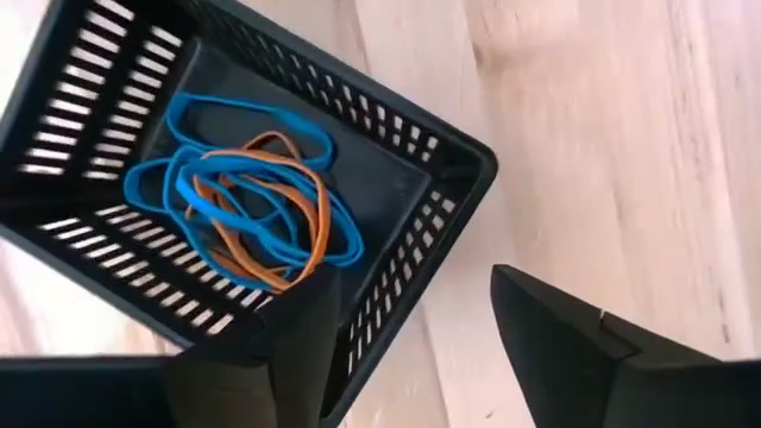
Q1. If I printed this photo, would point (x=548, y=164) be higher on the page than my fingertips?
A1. yes

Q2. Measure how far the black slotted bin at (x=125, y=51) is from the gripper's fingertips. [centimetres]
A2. 14.8 centimetres

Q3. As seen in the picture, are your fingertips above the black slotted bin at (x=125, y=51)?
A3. no

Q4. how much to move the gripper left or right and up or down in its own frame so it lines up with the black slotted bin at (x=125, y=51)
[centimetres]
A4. left by 11.4 centimetres, then up by 6.6 centimetres

